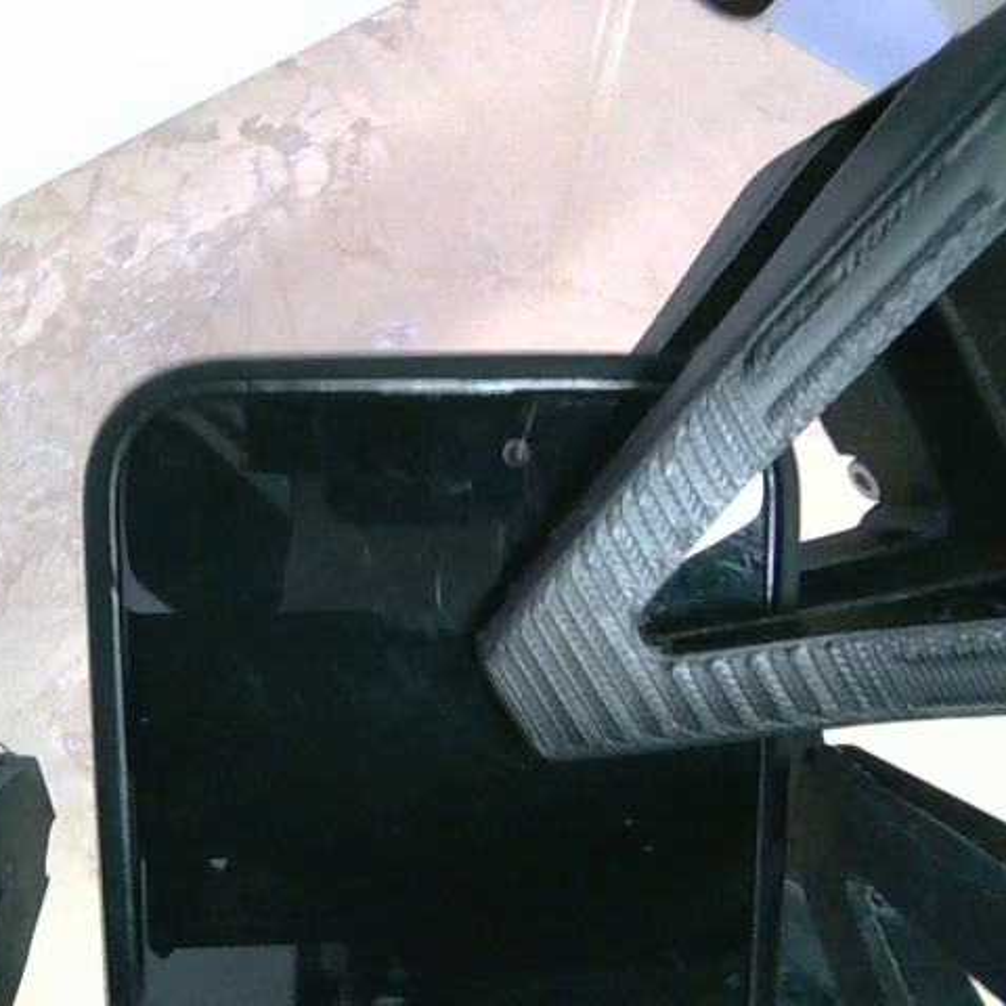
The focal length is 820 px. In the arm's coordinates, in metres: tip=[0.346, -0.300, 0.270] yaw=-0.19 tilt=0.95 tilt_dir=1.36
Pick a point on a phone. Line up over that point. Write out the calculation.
Phone: at (336, 828)
Spot straight below the gripper: (418, 795)
Gap right in the image ≈ -0.009 m
Gap up in the image ≈ -0.005 m
Image right, in the arm's axes = (cos(yaw), sin(yaw)) = (cos(-0.19), sin(-0.19)) = (0.982, -0.189)
Image up, in the arm's axes = (-sin(yaw), cos(yaw)) = (0.189, 0.982)
Move = gap right × image right + gap up × image up = -0.009 × (0.982, -0.189) + (-0.005) × (0.189, 0.982) = (-0.010, -0.003) m
Goal = tip + move = (0.346, -0.300) + (-0.010, -0.003) = (0.336, -0.303) m
Length of the move = √((-0.010)² + (-0.003)²) = 0.010 m
Lined up already (within 0.02 m)? 0.010 < 0.02, so yes
